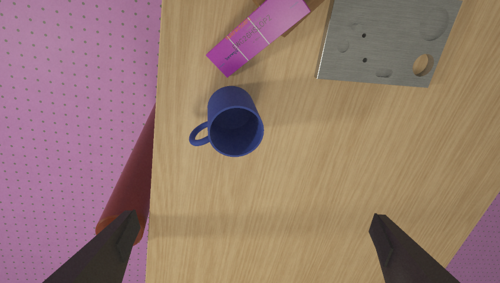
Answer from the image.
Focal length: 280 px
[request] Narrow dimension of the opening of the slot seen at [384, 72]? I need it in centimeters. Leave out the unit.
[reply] 1.5
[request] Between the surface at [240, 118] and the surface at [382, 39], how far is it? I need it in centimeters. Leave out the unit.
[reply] 26.9
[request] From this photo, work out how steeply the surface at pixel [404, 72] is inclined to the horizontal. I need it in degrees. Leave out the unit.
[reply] 0
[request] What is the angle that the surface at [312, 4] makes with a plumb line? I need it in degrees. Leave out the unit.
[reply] 90
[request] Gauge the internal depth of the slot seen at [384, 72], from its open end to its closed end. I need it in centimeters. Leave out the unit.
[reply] 0.7
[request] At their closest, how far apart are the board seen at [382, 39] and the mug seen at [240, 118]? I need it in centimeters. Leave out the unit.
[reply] 11.4
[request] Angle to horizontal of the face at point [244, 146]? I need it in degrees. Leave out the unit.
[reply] 90
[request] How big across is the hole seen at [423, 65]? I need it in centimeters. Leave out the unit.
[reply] 3.9
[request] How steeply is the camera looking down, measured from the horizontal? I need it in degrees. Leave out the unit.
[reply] 62
